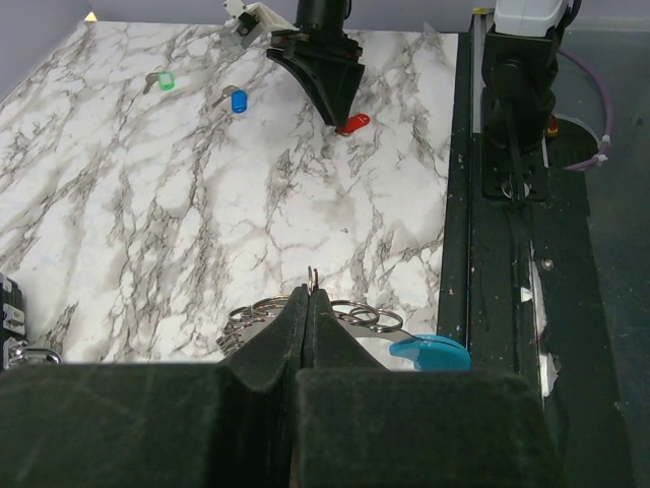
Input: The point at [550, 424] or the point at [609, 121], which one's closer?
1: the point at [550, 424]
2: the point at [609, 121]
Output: 1
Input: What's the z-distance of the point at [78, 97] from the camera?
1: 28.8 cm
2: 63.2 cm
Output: 2
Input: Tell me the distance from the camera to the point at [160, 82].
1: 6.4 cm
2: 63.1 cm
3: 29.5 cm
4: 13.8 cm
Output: 2
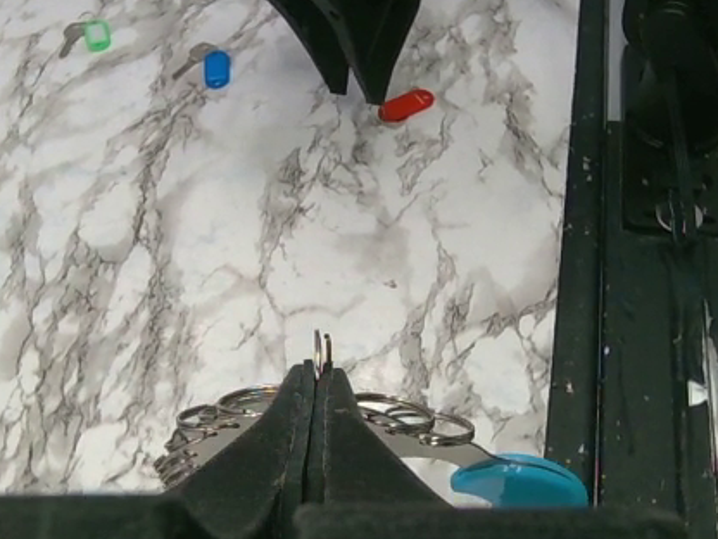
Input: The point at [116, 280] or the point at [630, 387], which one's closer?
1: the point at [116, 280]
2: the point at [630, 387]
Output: 2
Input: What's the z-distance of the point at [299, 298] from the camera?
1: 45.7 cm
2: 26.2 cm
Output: 1
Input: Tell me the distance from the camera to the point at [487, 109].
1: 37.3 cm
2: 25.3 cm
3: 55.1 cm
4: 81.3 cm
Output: 3
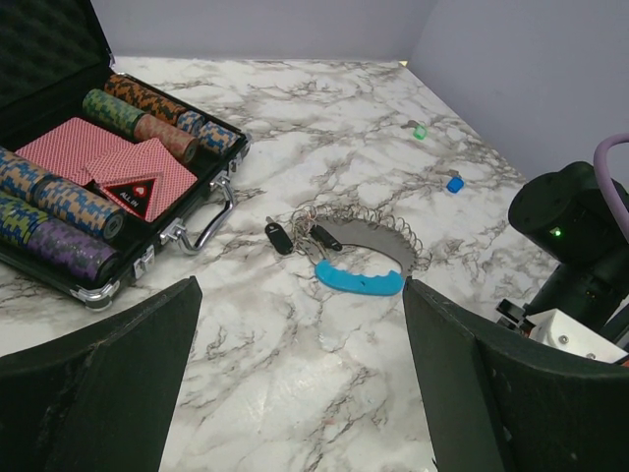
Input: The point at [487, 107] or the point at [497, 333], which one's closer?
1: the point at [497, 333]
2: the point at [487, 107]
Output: 1
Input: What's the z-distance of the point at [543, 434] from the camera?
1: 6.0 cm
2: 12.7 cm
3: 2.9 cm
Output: 1
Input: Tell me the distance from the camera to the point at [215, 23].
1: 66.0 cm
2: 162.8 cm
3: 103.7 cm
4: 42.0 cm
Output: 1
